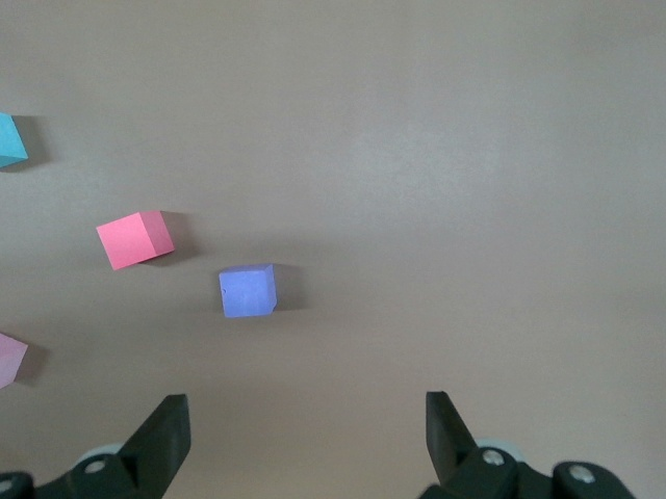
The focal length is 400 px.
Give me the depth of the point at [255, 44]. [millimeters]
Answer:
527 millimeters
Where in the image do you see a light-blue cube, and how far from the camera (in millimeters)? Answer "N/A" if you can't see it.
Answer:
[8, 139], 522 millimeters
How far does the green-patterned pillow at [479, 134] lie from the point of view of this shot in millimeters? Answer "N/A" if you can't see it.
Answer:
N/A
